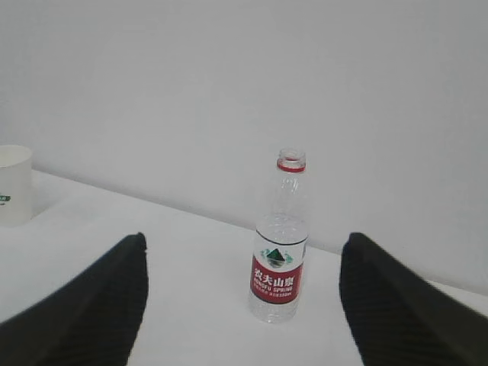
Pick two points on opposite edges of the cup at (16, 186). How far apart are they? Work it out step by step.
Real size: about 13.3 cm
Endpoints: (16, 146), (16, 225)
Size in the image = 225 - 146 = 79 px
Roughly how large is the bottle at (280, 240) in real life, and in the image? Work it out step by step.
Real size: about 21.7 cm
Endpoints: (270, 322), (292, 148)
Size in the image = sqrt((292 - 270)^2 + (322 - 148)^2) = 175 px
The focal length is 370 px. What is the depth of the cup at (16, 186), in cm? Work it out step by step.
Distance = focal length * real size / size in the image = 370 * 13.3 / 79 = 62.3 cm
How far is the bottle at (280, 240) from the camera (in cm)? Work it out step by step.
Distance = focal length * real size / size in the image = 370 * 21.7 / 175 = 45.9 cm
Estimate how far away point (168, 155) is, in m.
0.673
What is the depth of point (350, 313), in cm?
11.0
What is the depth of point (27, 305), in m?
0.463
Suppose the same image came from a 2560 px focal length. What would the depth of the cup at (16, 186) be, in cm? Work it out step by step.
Distance = focal length * real size / size in the image = 2560 * 13.3 / 79 = 431.0 cm
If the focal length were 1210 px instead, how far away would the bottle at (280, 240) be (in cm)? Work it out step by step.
Distance = focal length * real size / size in the image = 1210 * 21.7 / 175 = 150.0 cm
